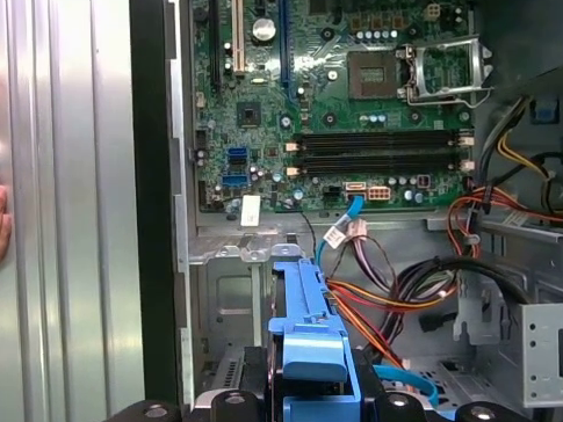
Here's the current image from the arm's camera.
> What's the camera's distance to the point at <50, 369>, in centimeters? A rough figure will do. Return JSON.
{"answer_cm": 43}
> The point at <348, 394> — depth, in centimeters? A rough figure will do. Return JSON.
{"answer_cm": 13}
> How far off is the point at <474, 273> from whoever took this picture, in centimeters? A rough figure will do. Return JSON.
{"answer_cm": 37}
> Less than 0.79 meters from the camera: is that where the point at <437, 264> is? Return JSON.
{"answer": true}
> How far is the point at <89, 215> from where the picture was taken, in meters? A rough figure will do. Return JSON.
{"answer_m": 0.43}
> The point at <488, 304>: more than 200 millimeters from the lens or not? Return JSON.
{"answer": true}
